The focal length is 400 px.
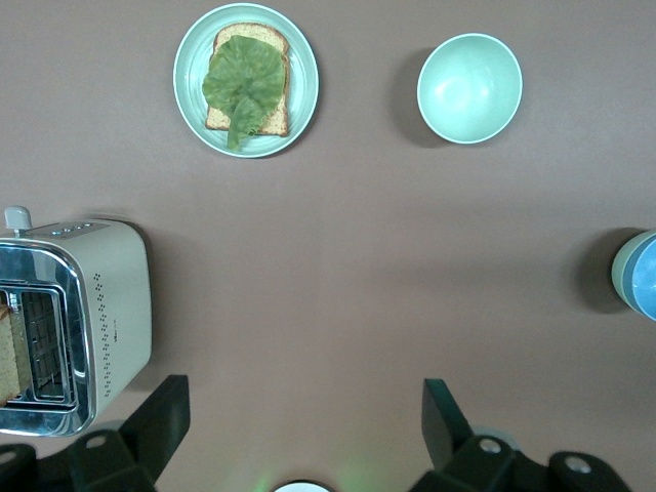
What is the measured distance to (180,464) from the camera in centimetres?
70.4

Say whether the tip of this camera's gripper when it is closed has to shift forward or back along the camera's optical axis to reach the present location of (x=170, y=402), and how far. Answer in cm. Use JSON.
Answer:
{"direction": "back", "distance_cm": 3.1}

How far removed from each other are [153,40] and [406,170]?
40.3 centimetres

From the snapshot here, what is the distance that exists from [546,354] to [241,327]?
0.501 metres

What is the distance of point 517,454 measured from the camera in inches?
4.07

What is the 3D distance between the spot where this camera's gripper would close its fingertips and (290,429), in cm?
58.0

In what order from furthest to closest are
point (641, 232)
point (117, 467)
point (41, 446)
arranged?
point (41, 446) > point (641, 232) > point (117, 467)

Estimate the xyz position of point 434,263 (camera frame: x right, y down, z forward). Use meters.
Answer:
(0.159, 0.021, 0.616)

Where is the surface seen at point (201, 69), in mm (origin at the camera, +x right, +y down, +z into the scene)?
(-180, -251, 546)

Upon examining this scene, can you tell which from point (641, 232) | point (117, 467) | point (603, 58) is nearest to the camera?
point (117, 467)

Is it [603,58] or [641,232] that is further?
[641,232]

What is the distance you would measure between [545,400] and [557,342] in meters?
0.105

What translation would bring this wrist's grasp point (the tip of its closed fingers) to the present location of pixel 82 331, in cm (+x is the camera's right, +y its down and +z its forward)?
(-27.9, 3.2, 29.3)

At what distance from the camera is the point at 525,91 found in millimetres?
559

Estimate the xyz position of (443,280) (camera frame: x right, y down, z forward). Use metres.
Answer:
(0.175, 0.047, 0.622)

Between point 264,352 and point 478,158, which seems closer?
point 478,158

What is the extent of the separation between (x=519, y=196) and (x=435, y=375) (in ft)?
1.035

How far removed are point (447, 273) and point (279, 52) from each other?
15.80 inches

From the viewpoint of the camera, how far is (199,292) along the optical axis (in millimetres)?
633

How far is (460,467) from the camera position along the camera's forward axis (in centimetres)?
9.5

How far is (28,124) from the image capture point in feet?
1.899

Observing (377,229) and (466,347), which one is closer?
(377,229)

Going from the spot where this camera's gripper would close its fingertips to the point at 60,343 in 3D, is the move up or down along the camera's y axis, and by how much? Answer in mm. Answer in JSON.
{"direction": "down", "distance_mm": 49}

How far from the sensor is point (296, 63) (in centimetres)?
54.8

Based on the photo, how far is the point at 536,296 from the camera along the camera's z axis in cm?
62.5

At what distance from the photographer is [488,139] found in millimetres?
575

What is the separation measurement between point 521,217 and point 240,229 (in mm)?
427
